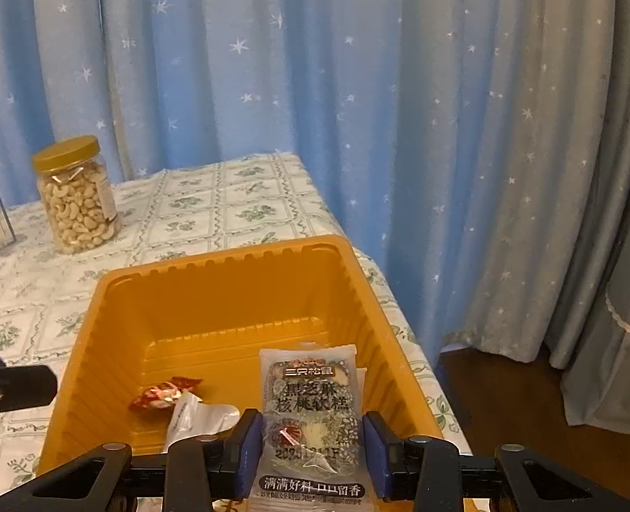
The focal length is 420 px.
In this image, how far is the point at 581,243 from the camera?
3.479ft

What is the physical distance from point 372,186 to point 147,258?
2.012 ft

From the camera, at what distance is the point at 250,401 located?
0.29 m

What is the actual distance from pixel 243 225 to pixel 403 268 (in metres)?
0.61

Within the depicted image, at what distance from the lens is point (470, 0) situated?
2.368ft

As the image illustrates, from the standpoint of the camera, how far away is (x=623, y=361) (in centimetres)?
91.0

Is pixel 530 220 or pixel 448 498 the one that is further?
pixel 530 220

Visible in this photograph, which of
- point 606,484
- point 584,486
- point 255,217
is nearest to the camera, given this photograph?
point 584,486

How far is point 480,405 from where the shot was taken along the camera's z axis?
1.16 meters

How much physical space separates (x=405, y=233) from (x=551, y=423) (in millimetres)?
752

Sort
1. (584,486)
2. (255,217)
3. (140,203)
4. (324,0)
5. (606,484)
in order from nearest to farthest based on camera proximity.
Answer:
(584,486)
(255,217)
(140,203)
(324,0)
(606,484)

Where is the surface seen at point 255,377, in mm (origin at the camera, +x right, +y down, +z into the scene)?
(-46, 92, 314)

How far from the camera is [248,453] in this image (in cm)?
10.0

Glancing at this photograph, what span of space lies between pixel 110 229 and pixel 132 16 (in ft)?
1.38

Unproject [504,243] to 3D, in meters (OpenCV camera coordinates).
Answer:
(0.541, -0.048, 1.136)

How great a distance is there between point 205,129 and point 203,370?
0.61 metres

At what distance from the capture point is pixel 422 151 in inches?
34.13

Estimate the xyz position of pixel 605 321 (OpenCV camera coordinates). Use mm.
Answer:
(814, 153, 976)

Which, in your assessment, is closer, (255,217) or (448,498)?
(448,498)

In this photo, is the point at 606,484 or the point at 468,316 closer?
the point at 606,484

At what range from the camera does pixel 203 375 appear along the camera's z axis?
31.8 centimetres

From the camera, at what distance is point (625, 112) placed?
0.83 meters

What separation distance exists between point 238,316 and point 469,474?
297 mm
